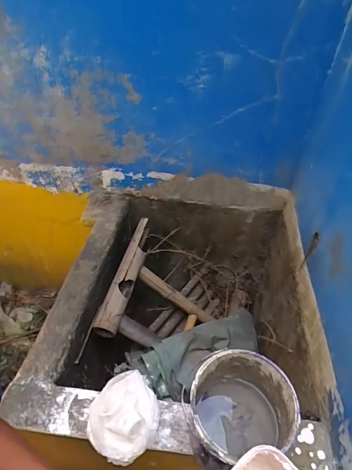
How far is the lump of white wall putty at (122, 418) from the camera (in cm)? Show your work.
Endpoints: (122, 372), (122, 465)
Physical span ≈ 19.1 cm
Span in pixels = 465 - 372 = 93 px
Focal length ≈ 310 px
Depth = focal length × physical span / span in pixels = 310 × 19.1 / 93 = 63.7 cm
